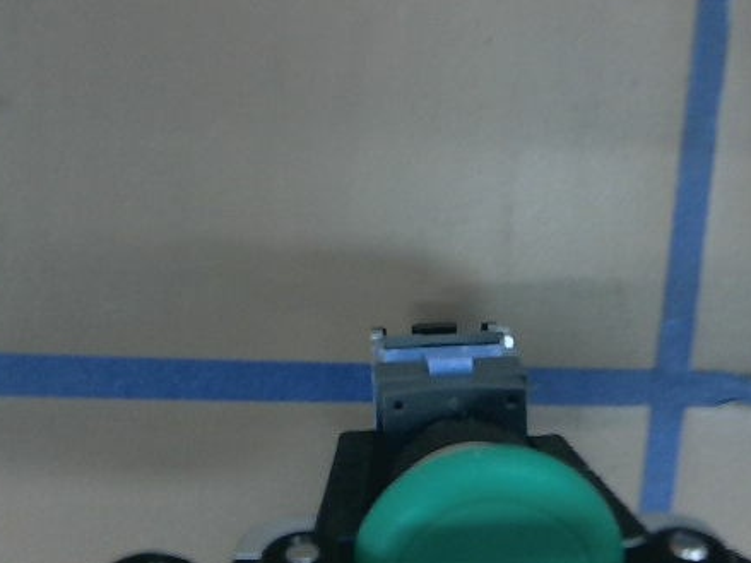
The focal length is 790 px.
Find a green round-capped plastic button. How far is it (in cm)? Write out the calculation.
Location: (483, 524)
Edge pixels: (363, 523), (616, 523)
Size in the image = 616 - 363 = 253 px
Real size ~ 3.5 cm
Depth = focal length * real size / size in the image = 790 * 3.5 / 253 = 10.9 cm
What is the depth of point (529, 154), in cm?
20.0
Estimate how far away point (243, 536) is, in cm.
18.5
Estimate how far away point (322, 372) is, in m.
0.195
